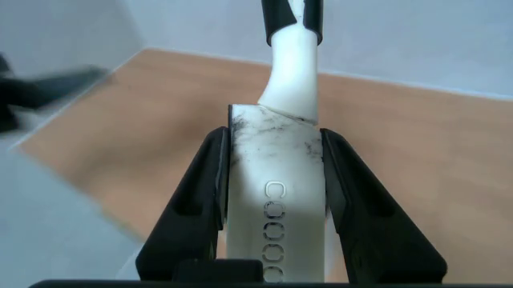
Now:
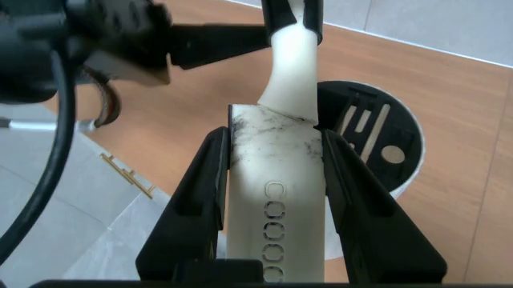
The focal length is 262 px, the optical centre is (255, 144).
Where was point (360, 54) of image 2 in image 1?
[321, 91]
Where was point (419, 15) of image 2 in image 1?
[365, 54]
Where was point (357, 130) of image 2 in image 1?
hidden
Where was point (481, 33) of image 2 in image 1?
[420, 64]
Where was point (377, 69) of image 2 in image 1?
[336, 104]
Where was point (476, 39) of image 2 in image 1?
[418, 70]
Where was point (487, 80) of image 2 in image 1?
[435, 104]
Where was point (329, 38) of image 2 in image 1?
hidden
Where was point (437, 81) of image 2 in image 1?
[391, 109]
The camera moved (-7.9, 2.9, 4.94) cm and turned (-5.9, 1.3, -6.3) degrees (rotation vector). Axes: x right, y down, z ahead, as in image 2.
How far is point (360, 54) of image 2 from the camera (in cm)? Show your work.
In image 1: (321, 91)
Lens distortion: small
Without the rotation = (321, 91) rotated by (5.9, -1.3, 6.3) degrees = (323, 70)
Shift in x = 323 − 360 = -37 px
Pixels from centre = 323 − 255 = 68 px
Depth = (focal length × move right − pixels from centre × move ahead) ÷ shift = (262 × (-7.9) − 68 × 4.94) ÷ (-37) = (-2069.8 − 335.92) ÷ (-37) = -2405.72 ÷ (-37) = 65.0 cm
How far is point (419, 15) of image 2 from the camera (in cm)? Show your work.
In image 1: (365, 54)
Lens distortion: small
Without the rotation = (365, 54) rotated by (5.9, -1.3, 6.3) degrees = (373, 37)
Shift in x = 373 − 419 = -46 px
Pixels from centre = 373 − 255 = 118 px
Depth = (focal length × move right − pixels from centre × move ahead) ÷ shift = (262 × (-7.9) − 118 × 4.94) ÷ (-46) = (-2069.8 − 582.92) ÷ (-46) = -2652.72 ÷ (-46) = 57.7 cm
